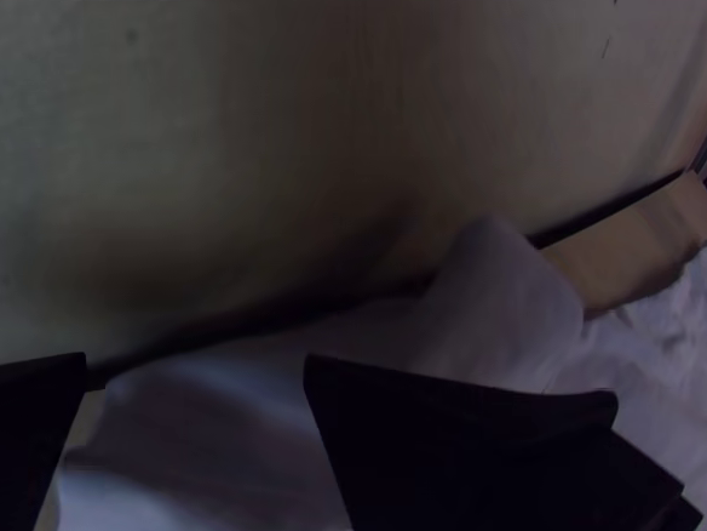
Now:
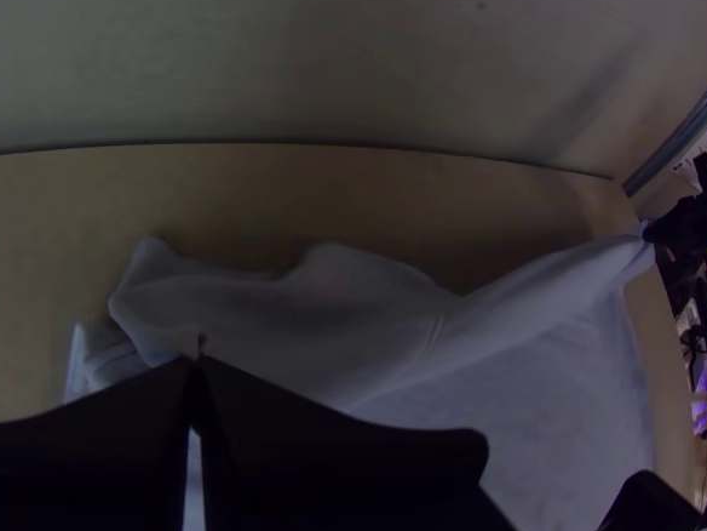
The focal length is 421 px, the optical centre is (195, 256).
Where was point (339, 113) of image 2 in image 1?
[426, 228]
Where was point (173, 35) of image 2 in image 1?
[50, 187]
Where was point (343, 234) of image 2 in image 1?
hidden
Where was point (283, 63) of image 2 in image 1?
[321, 177]
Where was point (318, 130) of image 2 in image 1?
[393, 263]
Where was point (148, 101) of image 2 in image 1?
[64, 308]
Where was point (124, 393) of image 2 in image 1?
on the gripper
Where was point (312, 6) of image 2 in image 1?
[368, 33]
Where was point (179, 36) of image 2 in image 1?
[65, 186]
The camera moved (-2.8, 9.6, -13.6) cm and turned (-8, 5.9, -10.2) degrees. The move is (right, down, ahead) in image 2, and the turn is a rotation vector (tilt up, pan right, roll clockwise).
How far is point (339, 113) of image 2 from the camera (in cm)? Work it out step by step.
In image 1: (426, 228)
Lens distortion: too large to triangulate
Depth by eye ≈ 30.8 cm
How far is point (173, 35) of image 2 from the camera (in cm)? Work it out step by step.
In image 1: (50, 187)
Lens distortion: too large to triangulate
Depth by eye ≈ 22.9 cm
